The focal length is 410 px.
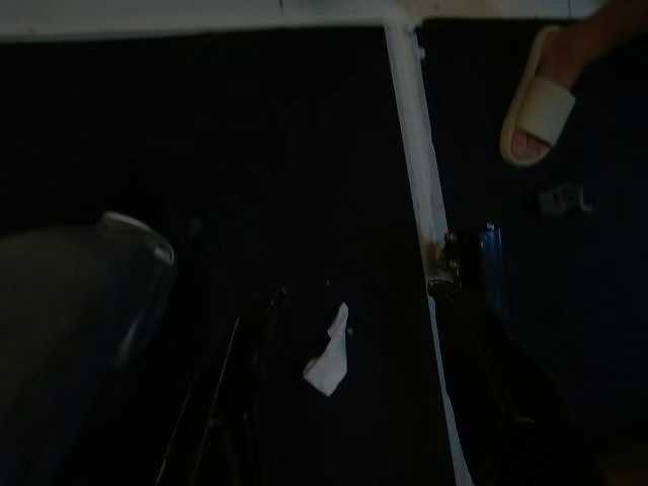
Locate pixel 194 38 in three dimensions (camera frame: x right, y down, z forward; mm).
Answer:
(-185, -286, 588)

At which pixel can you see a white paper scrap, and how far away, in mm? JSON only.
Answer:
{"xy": [326, 362], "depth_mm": 625}

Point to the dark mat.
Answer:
(204,131)

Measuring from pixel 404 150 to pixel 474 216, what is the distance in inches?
6.72

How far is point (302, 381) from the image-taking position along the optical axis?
622mm

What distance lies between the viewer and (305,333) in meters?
0.631

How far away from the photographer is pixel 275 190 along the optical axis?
2.021 feet

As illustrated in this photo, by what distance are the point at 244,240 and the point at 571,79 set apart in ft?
1.961

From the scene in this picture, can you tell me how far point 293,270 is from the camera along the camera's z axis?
2.053ft

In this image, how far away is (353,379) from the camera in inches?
25.27

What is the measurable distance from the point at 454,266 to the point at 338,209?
19.6 cm

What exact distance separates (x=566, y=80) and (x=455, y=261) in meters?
0.373

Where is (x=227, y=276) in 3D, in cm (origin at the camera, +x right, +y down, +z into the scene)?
(-14.1, 5.6, 60.0)

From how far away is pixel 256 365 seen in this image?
76mm

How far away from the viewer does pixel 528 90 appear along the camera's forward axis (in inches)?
27.87

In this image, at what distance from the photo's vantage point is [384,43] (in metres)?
0.665
